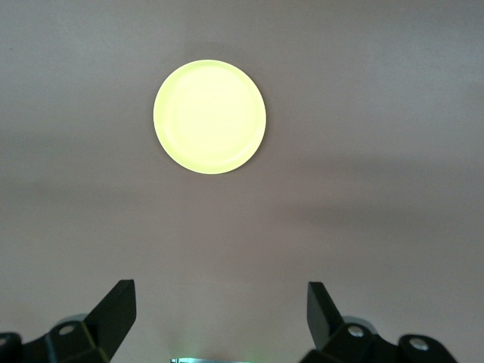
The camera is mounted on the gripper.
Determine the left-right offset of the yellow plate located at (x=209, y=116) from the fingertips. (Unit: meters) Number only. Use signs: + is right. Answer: -0.044
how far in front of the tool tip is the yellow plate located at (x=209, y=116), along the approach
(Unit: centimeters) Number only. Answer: 35.0
